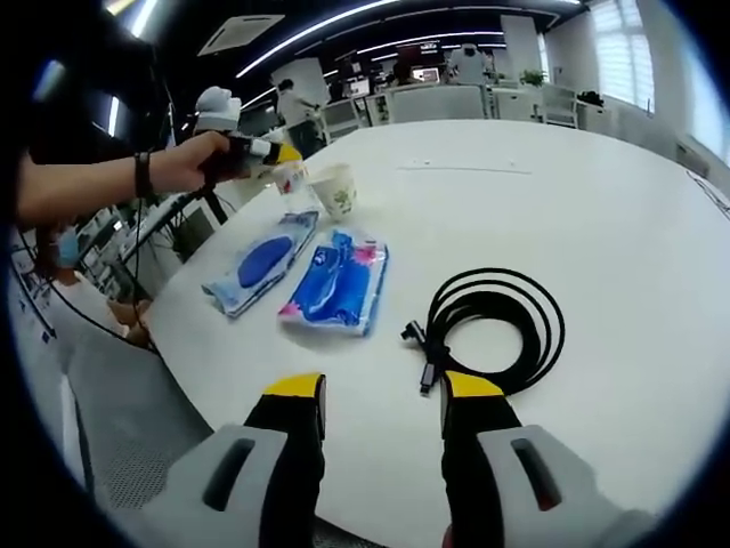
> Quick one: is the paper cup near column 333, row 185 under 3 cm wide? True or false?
False
